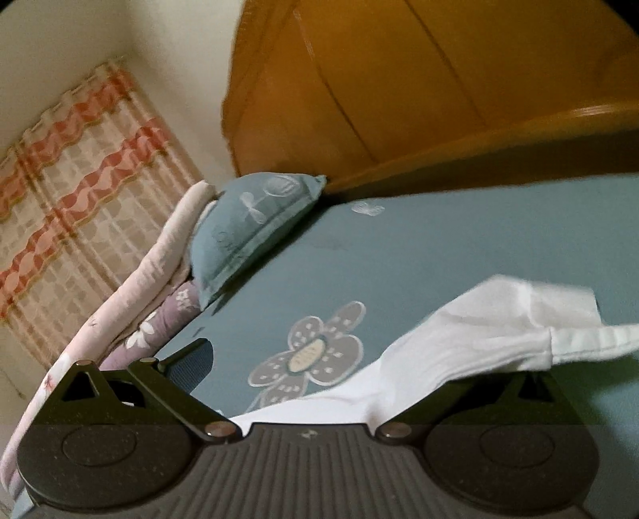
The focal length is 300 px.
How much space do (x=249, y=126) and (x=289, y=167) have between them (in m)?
0.299

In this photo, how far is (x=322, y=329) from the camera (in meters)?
0.327

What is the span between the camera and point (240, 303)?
596 mm

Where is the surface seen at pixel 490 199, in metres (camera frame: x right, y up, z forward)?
(0.217, 0.090, 0.299)

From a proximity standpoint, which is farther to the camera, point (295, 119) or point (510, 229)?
point (295, 119)

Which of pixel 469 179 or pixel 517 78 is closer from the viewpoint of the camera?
pixel 517 78

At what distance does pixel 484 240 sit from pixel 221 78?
1.503m

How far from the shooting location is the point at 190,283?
79.5 cm

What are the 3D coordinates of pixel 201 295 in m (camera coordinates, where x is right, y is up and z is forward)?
(-0.254, -0.049, 0.672)

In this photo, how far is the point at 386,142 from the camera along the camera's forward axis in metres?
0.446

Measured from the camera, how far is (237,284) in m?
0.730

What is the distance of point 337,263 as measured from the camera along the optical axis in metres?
0.446

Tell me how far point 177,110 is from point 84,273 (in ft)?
5.054

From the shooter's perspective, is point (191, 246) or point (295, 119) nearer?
point (295, 119)

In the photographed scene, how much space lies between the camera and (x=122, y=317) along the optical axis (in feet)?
2.437

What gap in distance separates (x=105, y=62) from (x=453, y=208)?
9.846 ft

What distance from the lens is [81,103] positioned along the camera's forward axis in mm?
1668
